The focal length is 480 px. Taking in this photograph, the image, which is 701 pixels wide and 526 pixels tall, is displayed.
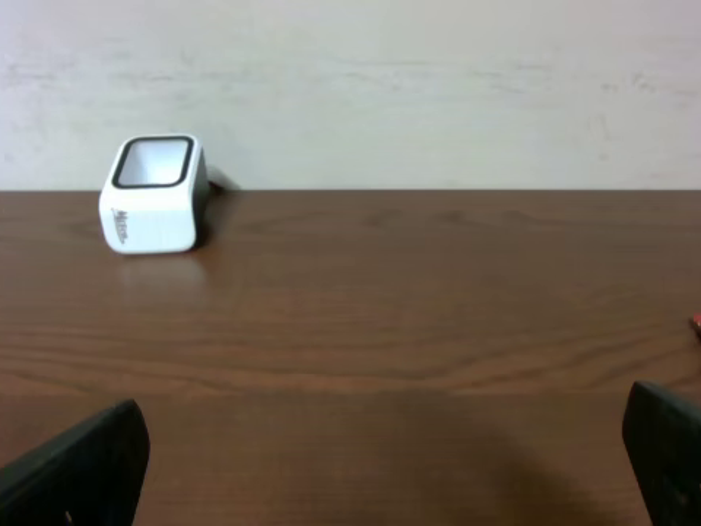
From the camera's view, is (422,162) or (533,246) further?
(422,162)

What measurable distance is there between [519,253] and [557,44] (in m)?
0.24

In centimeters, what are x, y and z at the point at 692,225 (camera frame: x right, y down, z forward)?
(39.4, -4.3, 52.0)

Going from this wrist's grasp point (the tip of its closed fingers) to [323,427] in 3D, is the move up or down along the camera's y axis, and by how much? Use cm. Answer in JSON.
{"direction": "down", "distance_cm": 6.9}

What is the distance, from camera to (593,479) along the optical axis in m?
0.26

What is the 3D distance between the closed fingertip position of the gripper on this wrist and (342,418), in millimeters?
222

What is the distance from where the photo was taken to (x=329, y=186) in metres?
0.62

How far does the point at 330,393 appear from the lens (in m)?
0.32

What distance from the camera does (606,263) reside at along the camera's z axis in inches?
17.97

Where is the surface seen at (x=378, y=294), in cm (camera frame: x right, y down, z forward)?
(2.6, 2.8, 42.2)

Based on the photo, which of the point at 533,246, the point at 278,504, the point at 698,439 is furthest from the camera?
the point at 533,246

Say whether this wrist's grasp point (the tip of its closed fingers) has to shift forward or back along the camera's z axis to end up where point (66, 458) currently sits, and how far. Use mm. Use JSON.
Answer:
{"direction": "back", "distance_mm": 22}

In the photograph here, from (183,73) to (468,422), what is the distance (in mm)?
490

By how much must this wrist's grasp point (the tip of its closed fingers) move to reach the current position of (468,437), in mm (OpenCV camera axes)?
(69, 74, 196)

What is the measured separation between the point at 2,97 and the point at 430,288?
55.6 cm

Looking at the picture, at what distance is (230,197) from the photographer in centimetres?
61.0

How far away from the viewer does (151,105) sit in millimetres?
576

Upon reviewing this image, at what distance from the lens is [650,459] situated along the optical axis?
0.281ft

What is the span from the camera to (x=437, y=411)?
30.9cm

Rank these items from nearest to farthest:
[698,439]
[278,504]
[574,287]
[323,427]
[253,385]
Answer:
[698,439], [278,504], [323,427], [253,385], [574,287]

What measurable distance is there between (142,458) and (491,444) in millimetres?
241

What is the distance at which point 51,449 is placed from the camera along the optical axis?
2.89 inches

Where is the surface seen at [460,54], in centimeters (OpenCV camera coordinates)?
(12.5, -23.5, 52.6)

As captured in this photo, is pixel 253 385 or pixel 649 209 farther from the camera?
pixel 649 209

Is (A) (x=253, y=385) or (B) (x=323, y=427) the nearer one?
(B) (x=323, y=427)

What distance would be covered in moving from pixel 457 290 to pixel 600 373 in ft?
0.45

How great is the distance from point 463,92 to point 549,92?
101 millimetres
